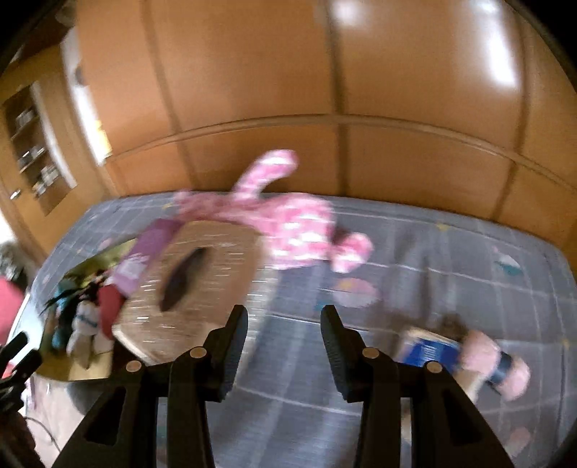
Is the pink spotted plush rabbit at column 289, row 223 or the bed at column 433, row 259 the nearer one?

Pretty sure it's the pink spotted plush rabbit.

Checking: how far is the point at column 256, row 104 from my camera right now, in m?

0.356 m from the camera.

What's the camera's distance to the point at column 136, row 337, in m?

About 0.152 m.

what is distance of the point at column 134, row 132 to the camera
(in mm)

Around 472 mm.

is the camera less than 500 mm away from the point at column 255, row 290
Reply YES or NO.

YES.

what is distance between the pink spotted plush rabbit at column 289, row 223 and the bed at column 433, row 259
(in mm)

Approximately 234 mm.

